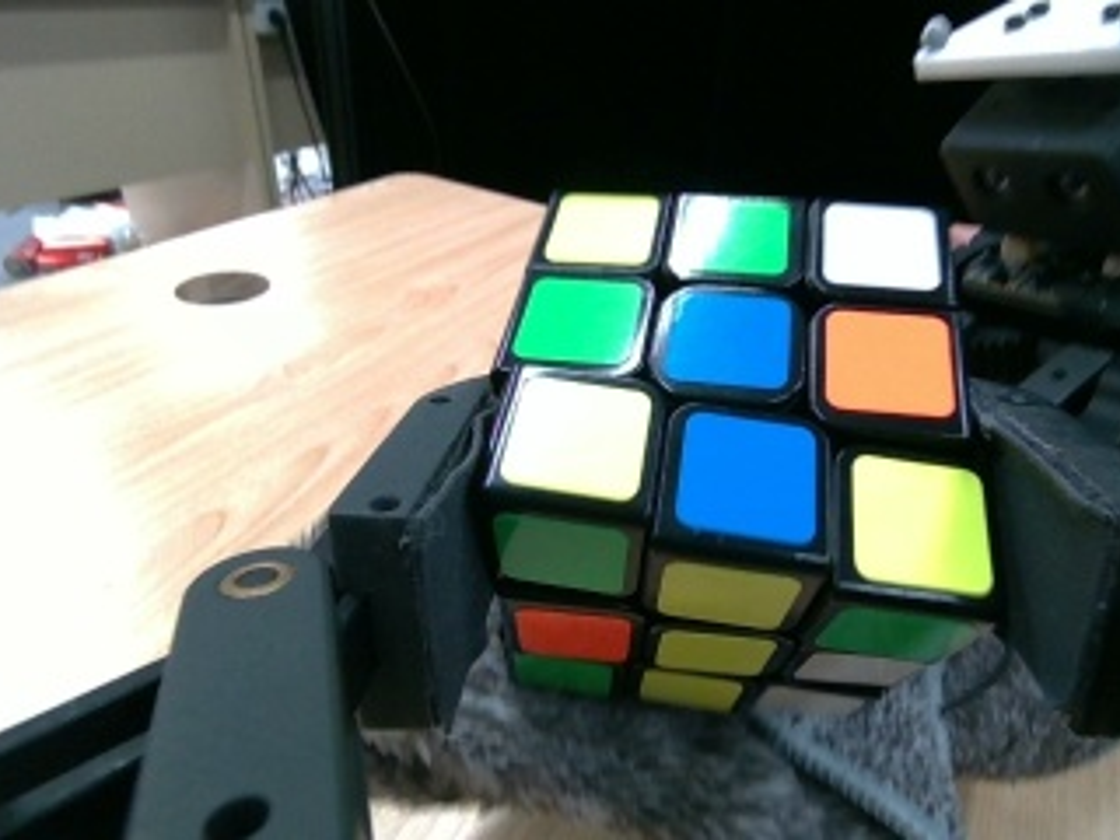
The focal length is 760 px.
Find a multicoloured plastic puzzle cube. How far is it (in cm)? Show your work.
Location: (733, 509)
Edges: (491, 453), (981, 453)
Apparent size = 981 − 491 = 490 px
Real size ≈ 5.8 cm
Distance = focal length × real size ÷ apparent size = 760 × 5.8 ÷ 490 = 9.0 cm
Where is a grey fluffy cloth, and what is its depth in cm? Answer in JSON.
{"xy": [638, 768], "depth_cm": 16.2}
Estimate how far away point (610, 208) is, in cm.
11.6
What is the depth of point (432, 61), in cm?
138.5
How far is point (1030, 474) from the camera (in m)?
0.082
